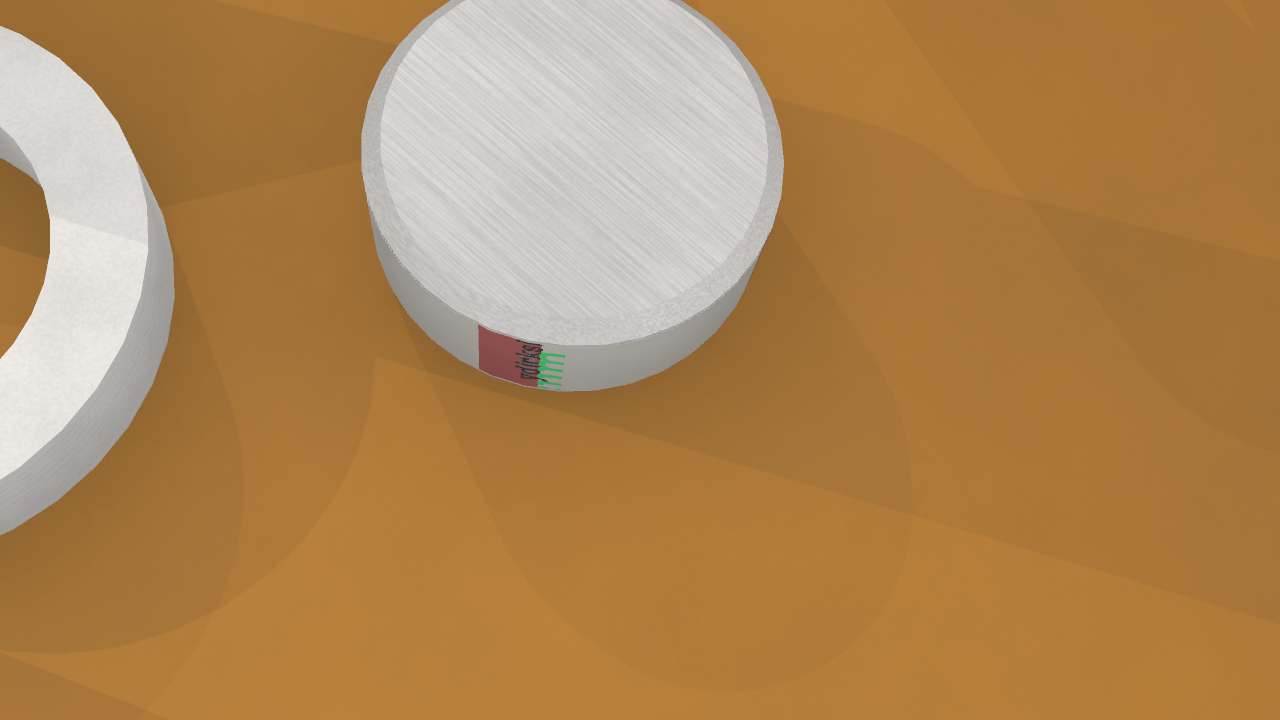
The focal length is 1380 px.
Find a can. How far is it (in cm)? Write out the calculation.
Location: (570, 184)
Edge pixels: (366, 196), (780, 196)
Size in pixels = 780 - 366 = 414 px
Actual size ~ 8.2 cm
Depth = focal length * actual size / size in pixels = 1380 * 8.2 / 414 = 27.3 cm
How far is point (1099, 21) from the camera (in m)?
0.340
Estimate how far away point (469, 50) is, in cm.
27.9
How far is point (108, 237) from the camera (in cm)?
26.9
